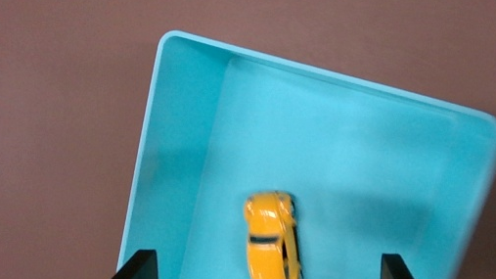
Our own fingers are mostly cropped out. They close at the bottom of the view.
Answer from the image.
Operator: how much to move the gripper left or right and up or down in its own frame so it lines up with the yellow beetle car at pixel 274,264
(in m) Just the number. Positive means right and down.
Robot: -0.007, 0.075
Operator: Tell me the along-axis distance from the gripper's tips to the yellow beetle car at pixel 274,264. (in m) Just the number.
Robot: 0.175
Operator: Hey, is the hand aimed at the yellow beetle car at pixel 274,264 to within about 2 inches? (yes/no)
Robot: No
